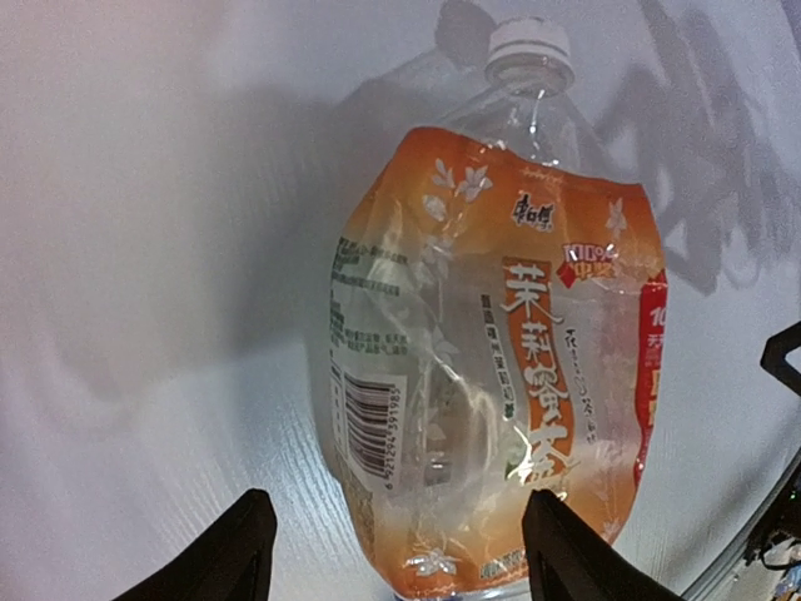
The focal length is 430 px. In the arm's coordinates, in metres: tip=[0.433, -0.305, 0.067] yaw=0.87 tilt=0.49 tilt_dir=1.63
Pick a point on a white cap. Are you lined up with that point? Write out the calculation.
White cap: at (530, 34)
Spot straight below the gripper: (378, 483)
Error right in the image: about 0.056 m
Error up in the image: about 0.138 m
Image right, in the arm's axes = (cos(yaw), sin(yaw)) = (cos(0.87), sin(0.87)) = (0.645, 0.764)
Image up, in the arm's axes = (-sin(yaw), cos(yaw)) = (-0.764, 0.645)
Move = error right * image right + error up * image up = 0.056 * (0.645, 0.764) + 0.138 * (-0.764, 0.645) = (-0.069, 0.132) m
Goal = tip + move = (0.433, -0.305) + (-0.069, 0.132) = (0.364, -0.173) m
Length of the move = sqrt((-0.069)^2 + 0.132^2) = 0.149 m
Lined up (within 0.02 m)? 0.149 >= 0.02, so no
